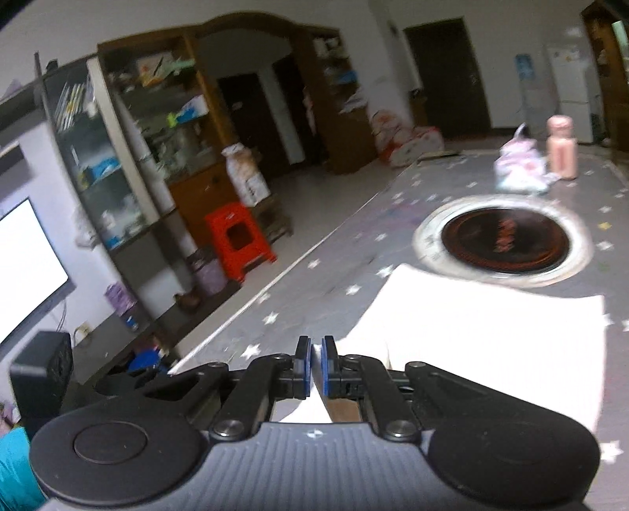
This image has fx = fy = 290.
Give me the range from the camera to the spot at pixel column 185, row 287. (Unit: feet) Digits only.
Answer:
6.2
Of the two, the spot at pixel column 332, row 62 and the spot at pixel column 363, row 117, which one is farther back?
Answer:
spot at pixel column 363, row 117
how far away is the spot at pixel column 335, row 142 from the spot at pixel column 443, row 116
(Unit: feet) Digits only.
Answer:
6.3
